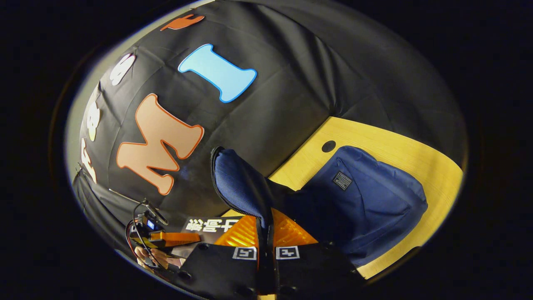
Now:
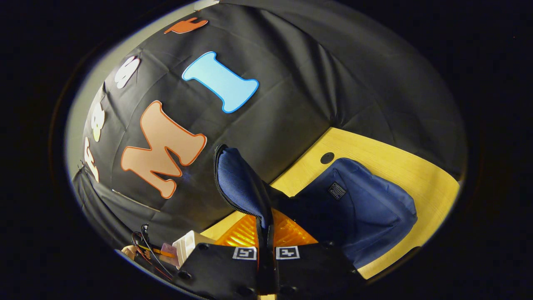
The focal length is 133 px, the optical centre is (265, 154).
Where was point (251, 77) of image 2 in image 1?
[249, 67]
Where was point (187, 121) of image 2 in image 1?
[183, 112]
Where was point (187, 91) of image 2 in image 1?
[183, 83]
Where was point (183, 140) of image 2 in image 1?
[179, 132]
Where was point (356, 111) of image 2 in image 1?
[355, 101]
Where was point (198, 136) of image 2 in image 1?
[195, 127]
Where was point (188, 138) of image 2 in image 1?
[184, 130]
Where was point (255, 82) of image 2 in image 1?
[253, 72]
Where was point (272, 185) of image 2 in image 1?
[273, 177]
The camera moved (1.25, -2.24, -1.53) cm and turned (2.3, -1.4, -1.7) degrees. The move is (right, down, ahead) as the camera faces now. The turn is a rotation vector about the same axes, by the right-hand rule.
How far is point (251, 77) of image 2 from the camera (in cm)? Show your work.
Match in image 1: (249, 67)
Lens distortion: too large to triangulate
Depth by eye ≈ 41.4 cm
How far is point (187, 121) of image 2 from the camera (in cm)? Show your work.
Match in image 1: (183, 112)
Lens distortion: too large to triangulate
Depth by eye ≈ 41.1 cm
